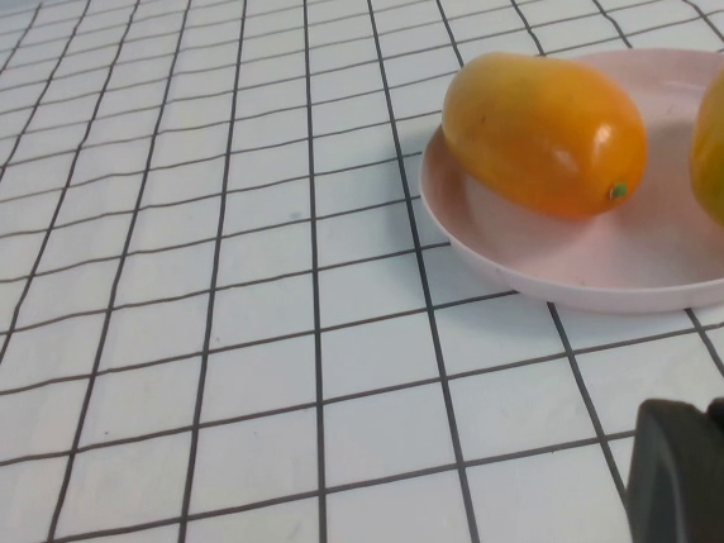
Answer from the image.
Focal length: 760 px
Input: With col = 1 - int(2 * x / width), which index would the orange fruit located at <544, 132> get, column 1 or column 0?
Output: Column 0.
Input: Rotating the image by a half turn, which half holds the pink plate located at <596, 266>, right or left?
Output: Left.
